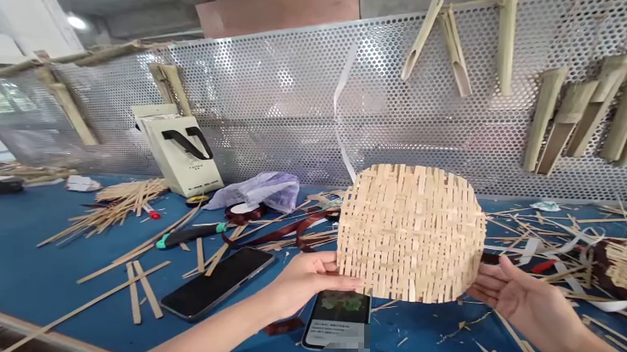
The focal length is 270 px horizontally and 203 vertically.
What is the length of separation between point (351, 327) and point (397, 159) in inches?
19.92

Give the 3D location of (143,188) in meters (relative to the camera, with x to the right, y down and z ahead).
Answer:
(-0.531, 0.060, 0.912)

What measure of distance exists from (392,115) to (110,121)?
1078 millimetres

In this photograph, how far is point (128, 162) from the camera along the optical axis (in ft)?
4.338

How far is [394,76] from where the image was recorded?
604mm

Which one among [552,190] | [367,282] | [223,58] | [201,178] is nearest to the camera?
[367,282]

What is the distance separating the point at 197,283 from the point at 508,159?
703 millimetres

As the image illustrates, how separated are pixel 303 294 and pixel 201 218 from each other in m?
0.487

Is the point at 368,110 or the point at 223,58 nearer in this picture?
the point at 368,110

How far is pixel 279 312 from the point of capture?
27.4 cm

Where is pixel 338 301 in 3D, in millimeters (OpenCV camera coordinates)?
(34, 225, 338)

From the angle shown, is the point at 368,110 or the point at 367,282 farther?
the point at 368,110

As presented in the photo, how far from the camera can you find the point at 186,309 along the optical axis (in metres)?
0.371

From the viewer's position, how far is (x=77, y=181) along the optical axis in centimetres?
107.3

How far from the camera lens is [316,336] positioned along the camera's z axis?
0.951 feet

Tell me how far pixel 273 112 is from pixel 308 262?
23.14 inches

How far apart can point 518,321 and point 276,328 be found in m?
0.277

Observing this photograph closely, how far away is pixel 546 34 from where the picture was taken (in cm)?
46.3

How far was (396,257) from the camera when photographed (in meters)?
0.299

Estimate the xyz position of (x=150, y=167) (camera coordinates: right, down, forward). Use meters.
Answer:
(-0.692, -0.041, 1.249)

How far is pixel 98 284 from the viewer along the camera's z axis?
46.6 cm

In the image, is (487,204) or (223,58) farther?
(223,58)

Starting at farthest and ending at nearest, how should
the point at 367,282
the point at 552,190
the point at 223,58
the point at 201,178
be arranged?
1. the point at 201,178
2. the point at 223,58
3. the point at 552,190
4. the point at 367,282
